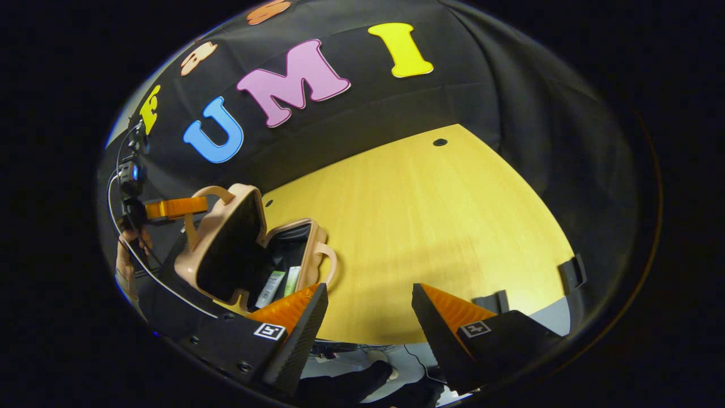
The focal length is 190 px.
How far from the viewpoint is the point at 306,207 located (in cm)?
63.1

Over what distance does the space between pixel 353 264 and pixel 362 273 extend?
35mm

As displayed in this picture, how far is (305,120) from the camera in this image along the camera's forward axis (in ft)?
1.863

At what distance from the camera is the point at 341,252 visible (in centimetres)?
42.4

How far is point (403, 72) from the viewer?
433 mm

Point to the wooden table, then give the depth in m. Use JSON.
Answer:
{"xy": [442, 226], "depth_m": 0.352}

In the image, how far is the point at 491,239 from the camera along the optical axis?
27.6 centimetres

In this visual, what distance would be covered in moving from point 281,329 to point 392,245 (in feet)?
1.079

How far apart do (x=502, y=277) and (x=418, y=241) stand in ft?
0.629

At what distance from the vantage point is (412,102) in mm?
531

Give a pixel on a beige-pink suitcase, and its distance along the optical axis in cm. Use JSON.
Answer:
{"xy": [286, 249], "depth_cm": 51.0}

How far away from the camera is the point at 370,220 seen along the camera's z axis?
45.8 centimetres

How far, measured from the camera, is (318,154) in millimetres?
704

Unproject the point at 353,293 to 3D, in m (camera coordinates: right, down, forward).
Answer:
(-0.019, 0.195, 0.333)

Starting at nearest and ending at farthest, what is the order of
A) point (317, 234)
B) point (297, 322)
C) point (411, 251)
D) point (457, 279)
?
1. point (297, 322)
2. point (457, 279)
3. point (411, 251)
4. point (317, 234)

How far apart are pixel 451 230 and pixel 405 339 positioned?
0.253m

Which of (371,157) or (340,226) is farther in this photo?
(371,157)

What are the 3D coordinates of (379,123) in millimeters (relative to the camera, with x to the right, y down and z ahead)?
(59, -357, 602)

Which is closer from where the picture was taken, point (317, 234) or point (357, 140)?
point (317, 234)
